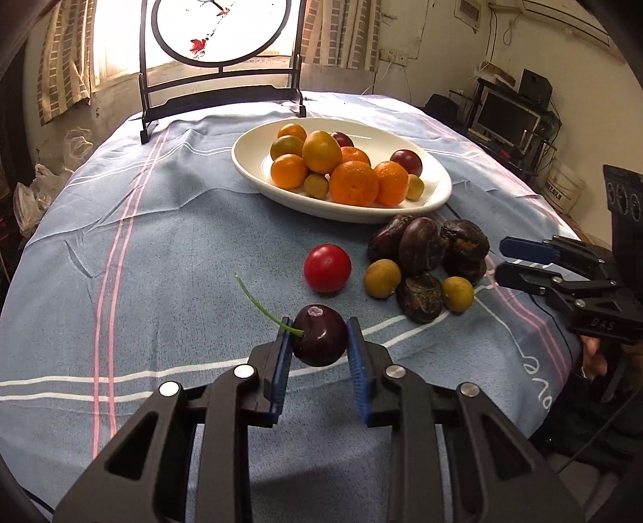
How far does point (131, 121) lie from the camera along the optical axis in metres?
0.42

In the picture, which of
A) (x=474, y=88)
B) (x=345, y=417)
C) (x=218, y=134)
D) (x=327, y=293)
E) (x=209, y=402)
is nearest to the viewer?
(x=209, y=402)

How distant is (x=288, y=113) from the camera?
0.48m

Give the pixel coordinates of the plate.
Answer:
(438,193)

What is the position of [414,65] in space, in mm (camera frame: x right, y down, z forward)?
(580, -1208, 1055)

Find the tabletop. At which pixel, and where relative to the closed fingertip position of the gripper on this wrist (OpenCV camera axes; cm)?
(161, 250), offset (-13.0, -4.7, 4.5)

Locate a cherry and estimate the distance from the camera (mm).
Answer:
(320, 335), 105 mm

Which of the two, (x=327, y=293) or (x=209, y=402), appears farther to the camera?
(x=327, y=293)

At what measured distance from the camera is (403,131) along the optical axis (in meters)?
0.48

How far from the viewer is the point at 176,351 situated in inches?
4.89

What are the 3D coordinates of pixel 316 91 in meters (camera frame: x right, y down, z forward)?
(-0.009, -0.902, 1.062)

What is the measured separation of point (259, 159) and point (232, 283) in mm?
172

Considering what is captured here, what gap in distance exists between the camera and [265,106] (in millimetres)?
519

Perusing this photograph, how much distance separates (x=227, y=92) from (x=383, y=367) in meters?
0.58

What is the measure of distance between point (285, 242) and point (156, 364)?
0.13 m

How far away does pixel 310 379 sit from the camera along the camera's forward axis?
125mm

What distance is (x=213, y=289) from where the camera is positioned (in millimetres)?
158

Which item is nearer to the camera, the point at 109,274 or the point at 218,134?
the point at 109,274

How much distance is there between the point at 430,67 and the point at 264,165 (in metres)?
1.57

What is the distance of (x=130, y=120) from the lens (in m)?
0.43
